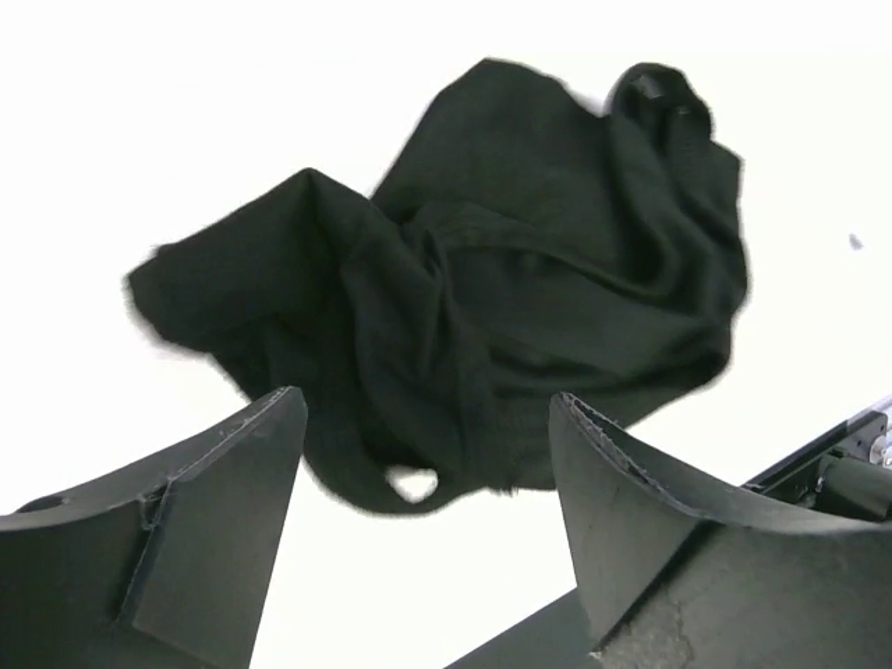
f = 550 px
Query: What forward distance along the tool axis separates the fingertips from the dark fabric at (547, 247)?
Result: The approach depth from the fingertips to the dark fabric is about 9.8 centimeters.
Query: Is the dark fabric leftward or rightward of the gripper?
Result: The dark fabric lies to the gripper's right.
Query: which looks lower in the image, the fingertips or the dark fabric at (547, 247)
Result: The fingertips are lower in the image.
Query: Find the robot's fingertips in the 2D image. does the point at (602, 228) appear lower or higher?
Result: In the 2D image, the point at (602, 228) appears higher than the robot's fingertips.
